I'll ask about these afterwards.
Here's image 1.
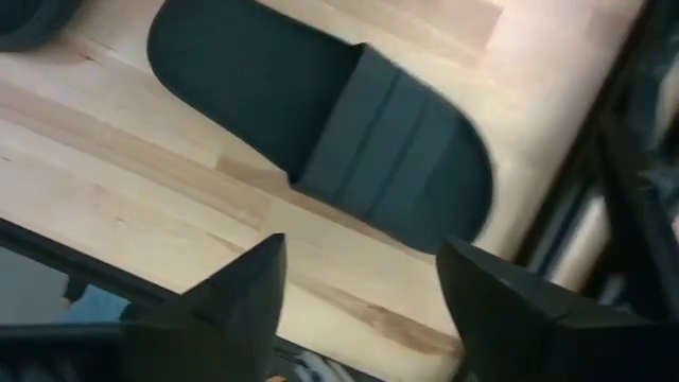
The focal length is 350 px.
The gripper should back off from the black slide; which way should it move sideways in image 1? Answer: Right.
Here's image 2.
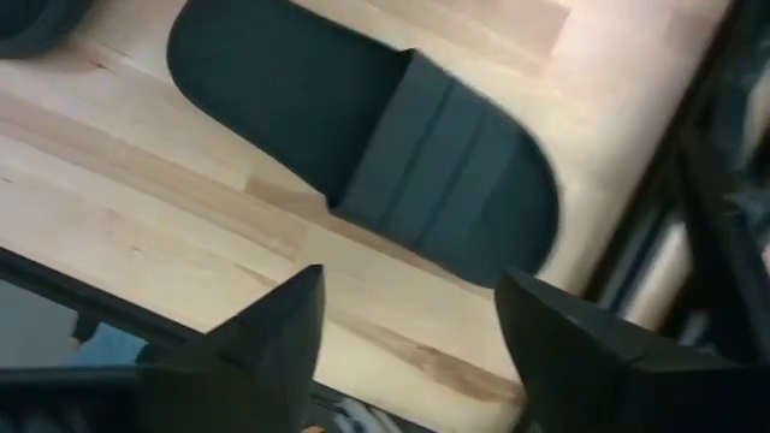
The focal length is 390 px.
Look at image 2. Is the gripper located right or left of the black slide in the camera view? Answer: Right.
